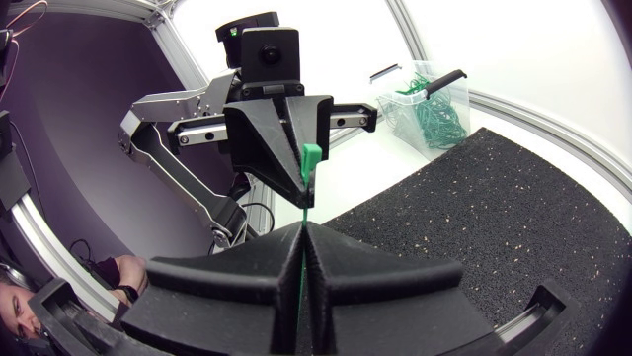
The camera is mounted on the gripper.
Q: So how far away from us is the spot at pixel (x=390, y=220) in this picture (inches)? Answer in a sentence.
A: The range from the camera to the spot at pixel (x=390, y=220) is 15.2 in.
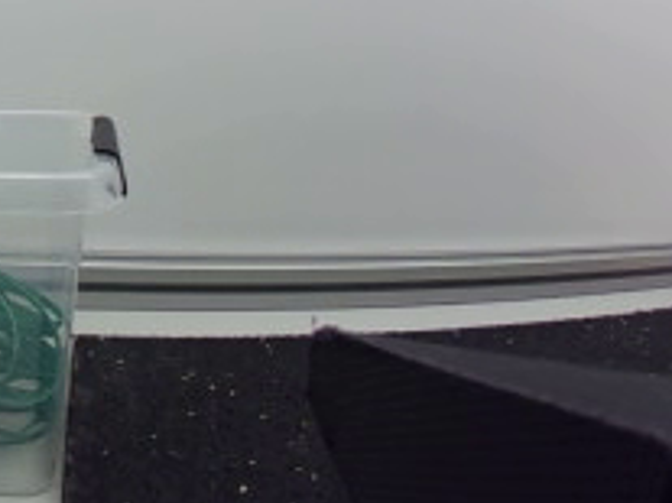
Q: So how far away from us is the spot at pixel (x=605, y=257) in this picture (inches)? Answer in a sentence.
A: The range from the camera to the spot at pixel (x=605, y=257) is 29.7 in.
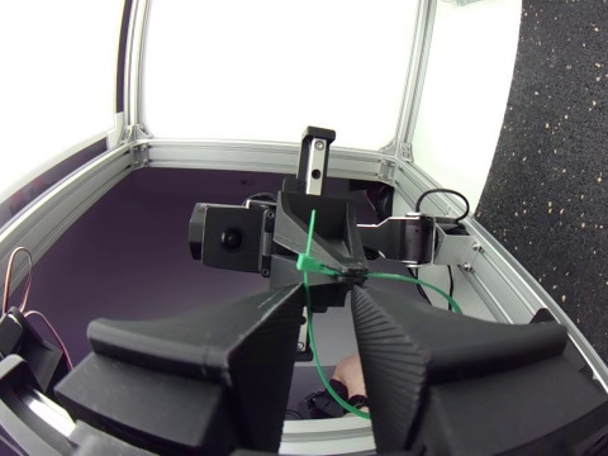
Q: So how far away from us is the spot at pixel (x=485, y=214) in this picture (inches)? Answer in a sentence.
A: The range from the camera to the spot at pixel (x=485, y=214) is 15.9 in.
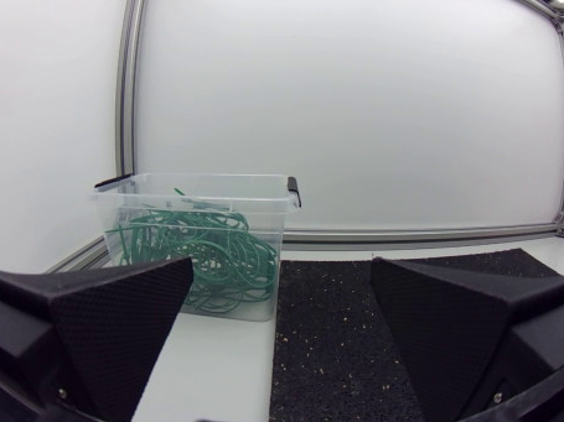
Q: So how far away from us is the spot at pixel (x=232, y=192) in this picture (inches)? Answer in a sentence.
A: The range from the camera to the spot at pixel (x=232, y=192) is 18.8 in.
